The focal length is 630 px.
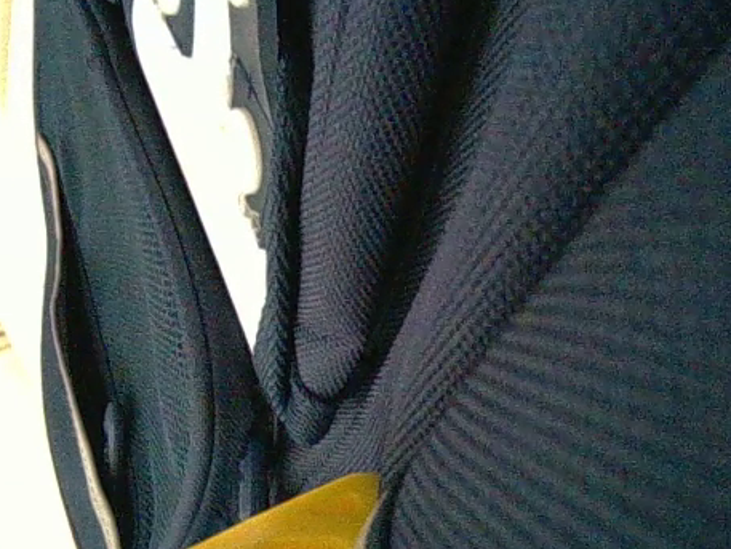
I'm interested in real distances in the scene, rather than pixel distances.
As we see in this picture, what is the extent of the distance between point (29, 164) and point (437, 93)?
0.523 m

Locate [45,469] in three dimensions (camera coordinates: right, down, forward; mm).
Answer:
(-416, 255, 831)

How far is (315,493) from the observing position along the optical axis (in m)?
0.082

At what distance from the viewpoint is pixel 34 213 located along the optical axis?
1.832 feet

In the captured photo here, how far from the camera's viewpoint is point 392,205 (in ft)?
0.329

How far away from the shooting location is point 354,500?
0.082m

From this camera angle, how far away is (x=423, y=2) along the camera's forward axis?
0.272 ft

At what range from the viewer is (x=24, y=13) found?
0.432m

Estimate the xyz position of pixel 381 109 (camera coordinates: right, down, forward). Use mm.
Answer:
(2, -24, 92)

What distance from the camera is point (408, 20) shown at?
84 mm

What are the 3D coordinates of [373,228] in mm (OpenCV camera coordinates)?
(1, -8, 103)

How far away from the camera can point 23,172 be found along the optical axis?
0.546m

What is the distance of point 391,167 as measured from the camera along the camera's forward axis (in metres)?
0.097
